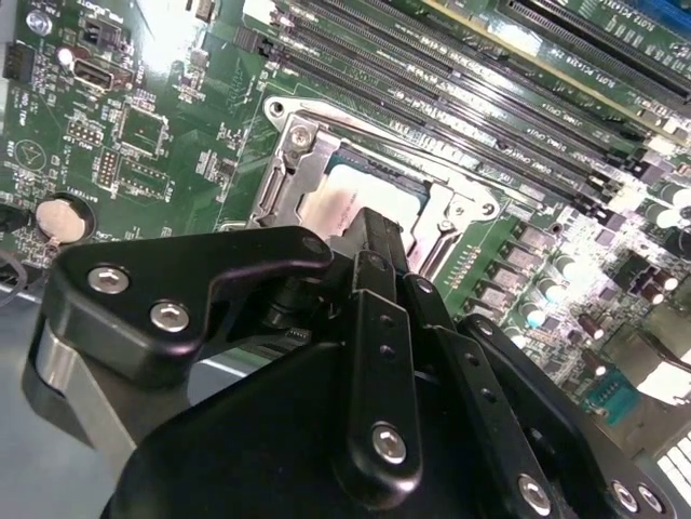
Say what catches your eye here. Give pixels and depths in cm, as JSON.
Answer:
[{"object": "cpu", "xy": [351, 195], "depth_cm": 17.0}]

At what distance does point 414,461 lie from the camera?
62 mm

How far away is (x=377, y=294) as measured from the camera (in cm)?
10.7

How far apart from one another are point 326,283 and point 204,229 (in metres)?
0.095

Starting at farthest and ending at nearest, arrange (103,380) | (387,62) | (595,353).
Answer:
(595,353) → (387,62) → (103,380)

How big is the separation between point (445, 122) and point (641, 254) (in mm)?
110

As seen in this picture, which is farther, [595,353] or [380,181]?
[595,353]

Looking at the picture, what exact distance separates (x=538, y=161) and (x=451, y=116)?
4.0 cm

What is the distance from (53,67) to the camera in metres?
0.159

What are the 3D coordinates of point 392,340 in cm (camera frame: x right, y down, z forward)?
(1.0, 1.7, 8.7)

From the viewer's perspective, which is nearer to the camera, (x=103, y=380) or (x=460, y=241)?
(x=103, y=380)

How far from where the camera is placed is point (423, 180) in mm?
172

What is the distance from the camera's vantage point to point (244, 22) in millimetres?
138

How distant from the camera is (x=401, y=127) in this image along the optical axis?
0.165 meters

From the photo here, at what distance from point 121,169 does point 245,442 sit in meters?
0.152

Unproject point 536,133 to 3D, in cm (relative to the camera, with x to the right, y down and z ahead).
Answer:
(7.5, -4.8, 16.6)

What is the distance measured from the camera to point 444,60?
155mm

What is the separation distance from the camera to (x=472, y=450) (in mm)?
74
